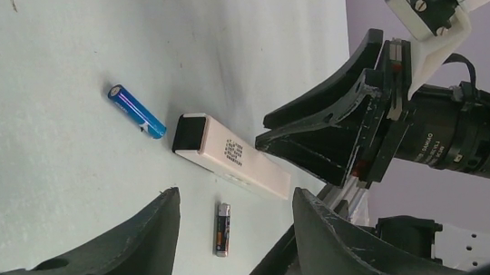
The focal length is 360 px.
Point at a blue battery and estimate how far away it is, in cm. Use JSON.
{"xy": [119, 95], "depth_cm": 20.1}
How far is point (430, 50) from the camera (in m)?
0.199
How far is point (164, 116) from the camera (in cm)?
24.4
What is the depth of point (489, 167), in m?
0.234
